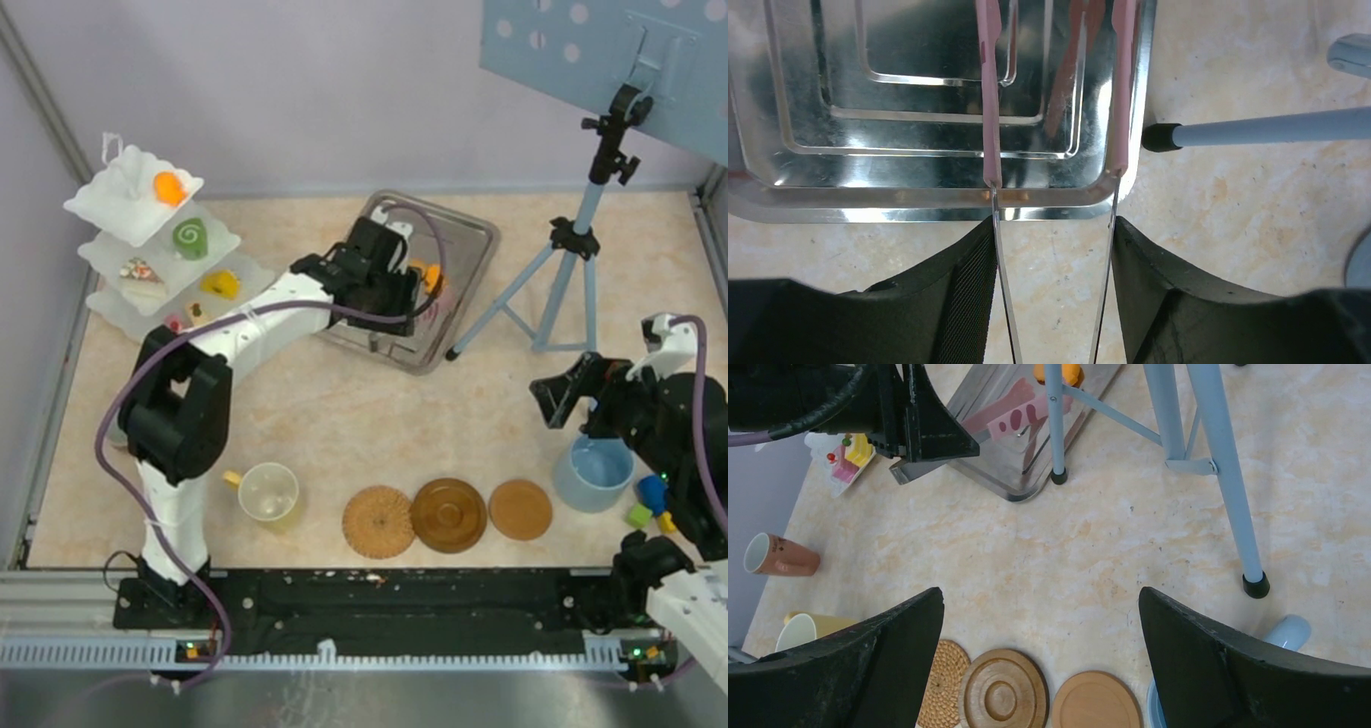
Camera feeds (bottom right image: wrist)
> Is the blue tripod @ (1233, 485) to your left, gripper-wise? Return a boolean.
False
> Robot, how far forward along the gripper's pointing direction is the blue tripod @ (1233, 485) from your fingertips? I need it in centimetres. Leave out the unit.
7.7
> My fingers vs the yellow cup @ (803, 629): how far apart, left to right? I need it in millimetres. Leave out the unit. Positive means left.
306
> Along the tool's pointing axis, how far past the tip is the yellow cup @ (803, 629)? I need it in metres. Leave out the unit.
0.106
